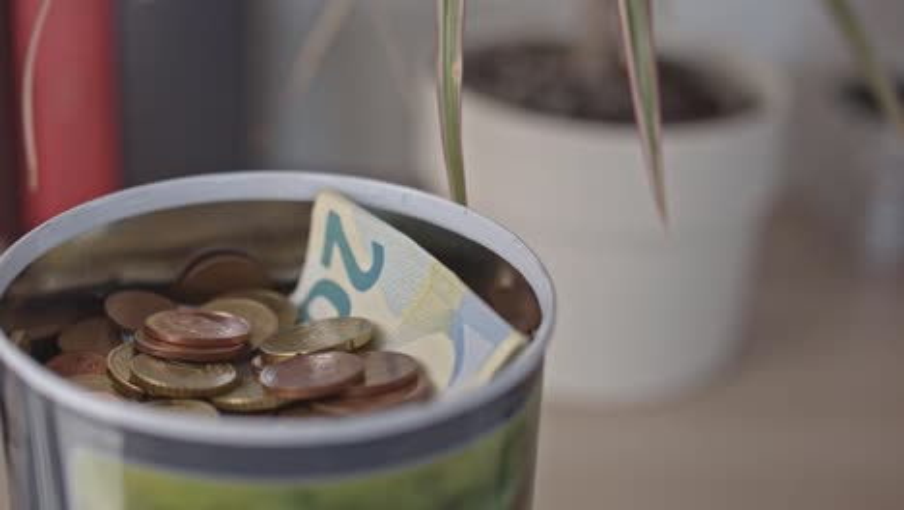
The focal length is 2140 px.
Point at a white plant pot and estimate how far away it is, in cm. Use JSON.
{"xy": [619, 232], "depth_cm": 68.7}
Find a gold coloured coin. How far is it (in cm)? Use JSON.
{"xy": [317, 339], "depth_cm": 41.9}
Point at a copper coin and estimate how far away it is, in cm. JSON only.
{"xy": [377, 400], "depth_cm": 39.6}
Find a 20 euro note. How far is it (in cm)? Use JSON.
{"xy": [400, 296], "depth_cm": 42.8}
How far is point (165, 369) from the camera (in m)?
0.408
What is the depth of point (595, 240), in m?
0.693
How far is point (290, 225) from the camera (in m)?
0.446
